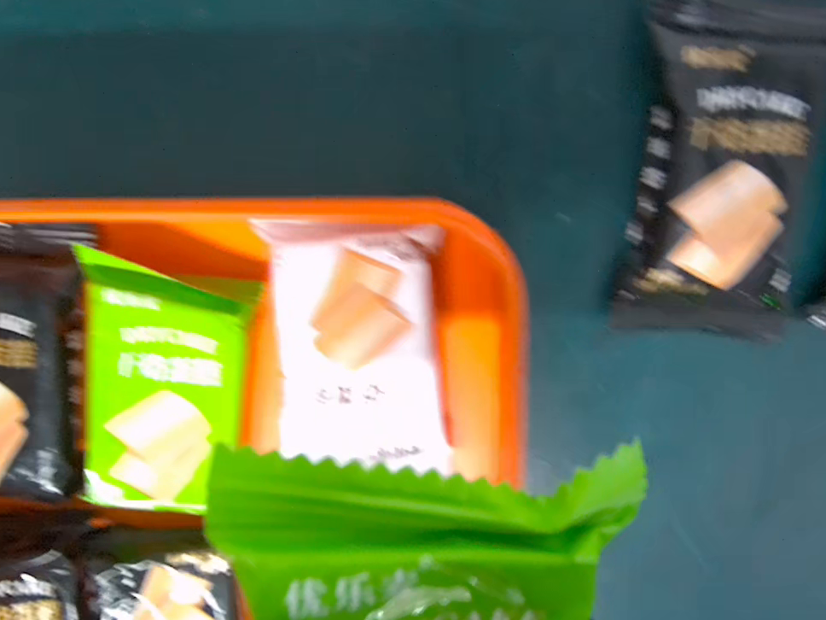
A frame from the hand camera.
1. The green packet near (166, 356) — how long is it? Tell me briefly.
About 2.7 inches, I think.
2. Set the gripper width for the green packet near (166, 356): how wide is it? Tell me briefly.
Roughly 1.8 inches.
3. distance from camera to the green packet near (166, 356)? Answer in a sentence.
The green packet near (166, 356) sits about 6.7 inches away.
